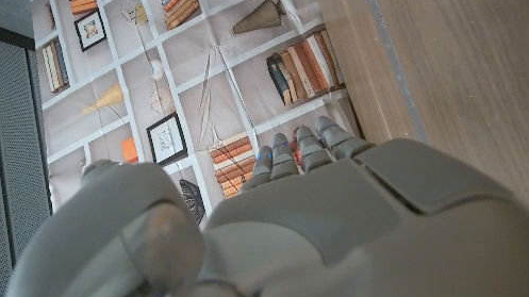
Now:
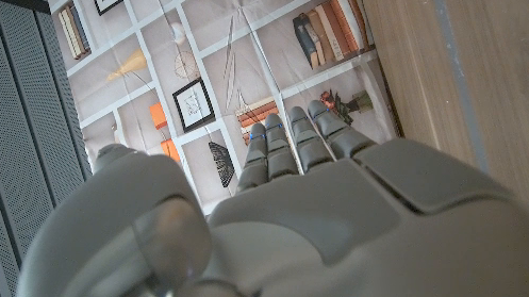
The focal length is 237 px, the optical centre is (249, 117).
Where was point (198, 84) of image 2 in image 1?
[172, 119]
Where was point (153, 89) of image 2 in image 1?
[127, 124]
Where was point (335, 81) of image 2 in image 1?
[308, 117]
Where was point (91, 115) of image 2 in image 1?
[60, 150]
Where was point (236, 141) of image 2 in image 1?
[209, 178]
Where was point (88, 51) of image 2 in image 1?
[67, 85]
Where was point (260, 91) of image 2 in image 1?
[234, 126]
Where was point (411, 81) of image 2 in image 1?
[376, 116]
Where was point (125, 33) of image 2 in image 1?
[105, 68]
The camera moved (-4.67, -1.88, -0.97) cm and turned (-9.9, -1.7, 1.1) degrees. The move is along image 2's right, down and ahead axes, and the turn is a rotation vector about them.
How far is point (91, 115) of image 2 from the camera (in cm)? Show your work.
Match in image 1: (60, 150)
Lens distortion: small
Corrected for the turn = (60, 150) rotated by (9.9, 1.7, -1.1) degrees = (73, 112)
Disparity in x = 73 - 91 = -18 px
Pixels from centre = 73 - 249 = -176 px
Depth = (focal length × move right - pixels from centre × move ahead) / disparity = (237 × (-4.67) - (-176) × (-0.97)) / (-18) = (-1106.79 - 170.72) / (-18) = -1277.51 / (-18) = 71.0 cm
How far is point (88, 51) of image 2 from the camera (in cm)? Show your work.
Match in image 1: (67, 85)
Lens distortion: small, but non-square pixels can throw off triangulation
Depth ≈ 72.0 cm
